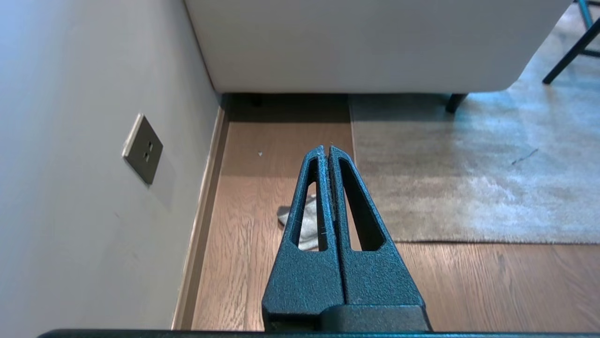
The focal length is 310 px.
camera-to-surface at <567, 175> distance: 87.1 cm
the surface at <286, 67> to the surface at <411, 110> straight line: 46.2 cm
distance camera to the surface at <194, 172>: 73.3 cm
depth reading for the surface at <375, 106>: 102.1 cm
